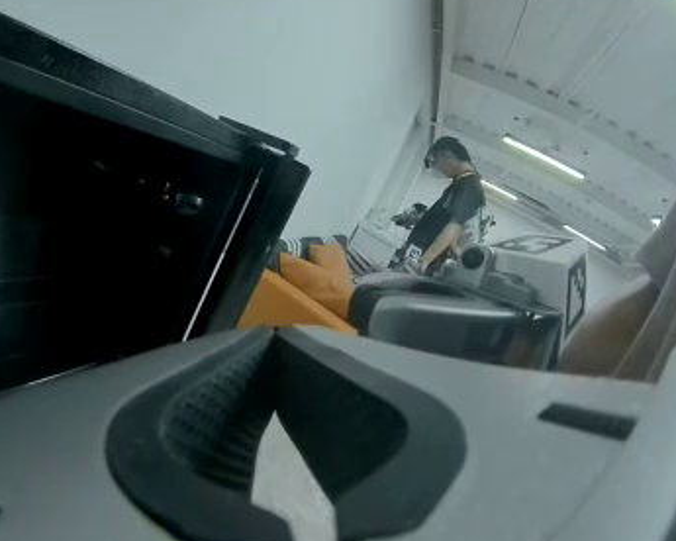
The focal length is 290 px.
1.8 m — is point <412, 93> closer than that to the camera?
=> No.
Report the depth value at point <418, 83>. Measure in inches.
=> About 100.3 in.
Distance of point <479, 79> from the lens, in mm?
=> About 2708 mm.
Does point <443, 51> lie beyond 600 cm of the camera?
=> No.
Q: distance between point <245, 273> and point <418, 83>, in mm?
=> About 2997 mm.
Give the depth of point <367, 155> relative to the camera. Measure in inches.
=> About 86.7 in.
